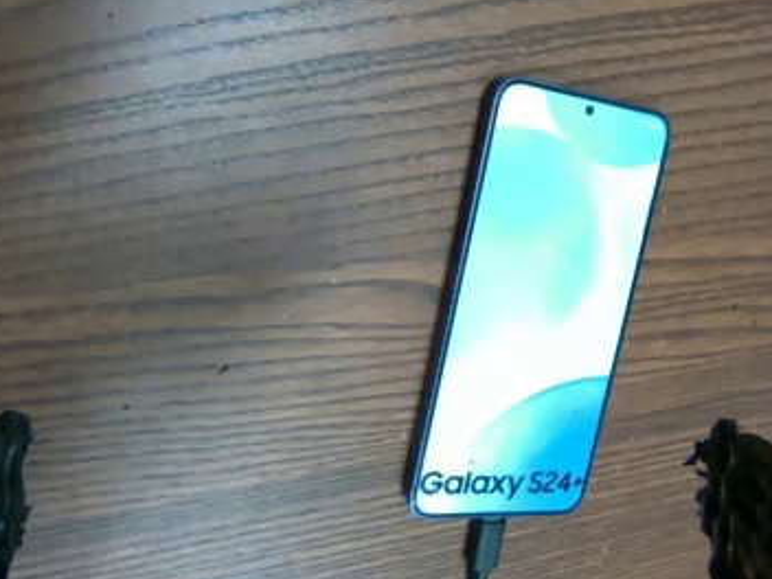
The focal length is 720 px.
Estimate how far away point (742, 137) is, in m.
0.285
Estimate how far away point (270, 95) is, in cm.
21.6
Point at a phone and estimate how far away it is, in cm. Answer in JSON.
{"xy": [542, 305], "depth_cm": 25.4}
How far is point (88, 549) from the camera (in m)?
0.221
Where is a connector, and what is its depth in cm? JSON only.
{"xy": [483, 558], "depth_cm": 27.0}
